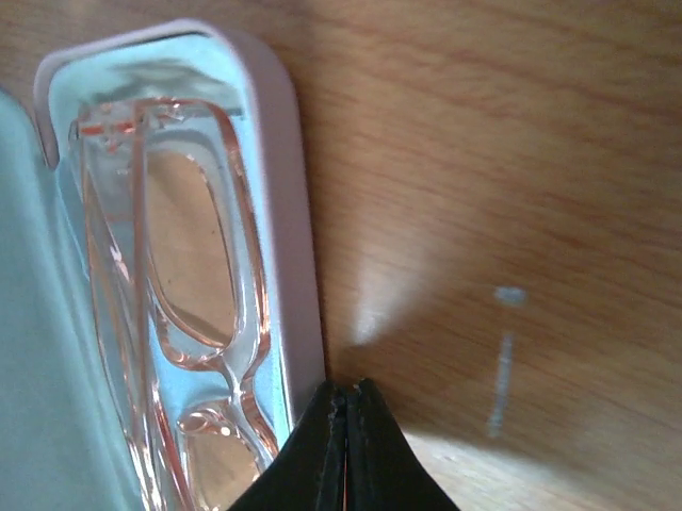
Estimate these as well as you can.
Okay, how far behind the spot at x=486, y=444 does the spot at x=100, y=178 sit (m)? 0.03
